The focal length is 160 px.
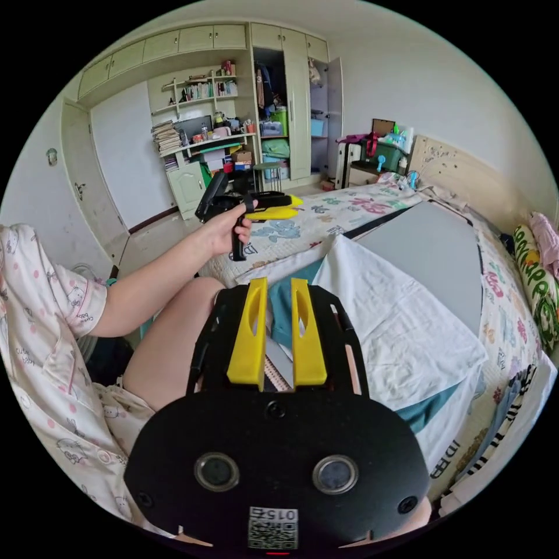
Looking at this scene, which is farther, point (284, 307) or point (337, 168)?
point (337, 168)

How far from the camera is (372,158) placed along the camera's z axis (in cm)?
209.2

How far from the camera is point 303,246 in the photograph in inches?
27.23

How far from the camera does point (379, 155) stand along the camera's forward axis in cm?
195.6

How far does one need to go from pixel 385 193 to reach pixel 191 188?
295.9 centimetres

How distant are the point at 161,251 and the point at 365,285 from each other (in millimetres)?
2668

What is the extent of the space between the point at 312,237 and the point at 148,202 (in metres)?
3.80

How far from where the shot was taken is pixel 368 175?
2.08 metres

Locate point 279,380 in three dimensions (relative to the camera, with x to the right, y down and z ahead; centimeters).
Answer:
(0.5, 21.6, 32.8)

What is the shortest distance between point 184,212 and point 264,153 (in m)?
1.96

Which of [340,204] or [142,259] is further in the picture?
[142,259]

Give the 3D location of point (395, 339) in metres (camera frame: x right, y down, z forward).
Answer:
(0.316, 0.149, 0.357)

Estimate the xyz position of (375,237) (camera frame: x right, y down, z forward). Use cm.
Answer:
(47.5, -21.9, 69.3)

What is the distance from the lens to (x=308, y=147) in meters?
2.89

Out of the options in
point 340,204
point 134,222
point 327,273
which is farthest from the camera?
point 134,222

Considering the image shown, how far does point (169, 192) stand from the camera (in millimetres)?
2785

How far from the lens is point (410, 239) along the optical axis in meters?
0.68

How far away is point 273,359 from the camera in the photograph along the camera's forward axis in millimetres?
363

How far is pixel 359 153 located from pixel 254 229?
3.02m

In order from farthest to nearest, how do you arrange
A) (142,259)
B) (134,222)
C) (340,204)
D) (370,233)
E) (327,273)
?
(134,222), (142,259), (340,204), (370,233), (327,273)

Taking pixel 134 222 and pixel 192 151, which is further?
pixel 134 222

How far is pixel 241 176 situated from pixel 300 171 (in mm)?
1381

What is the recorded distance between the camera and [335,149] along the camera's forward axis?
2733mm
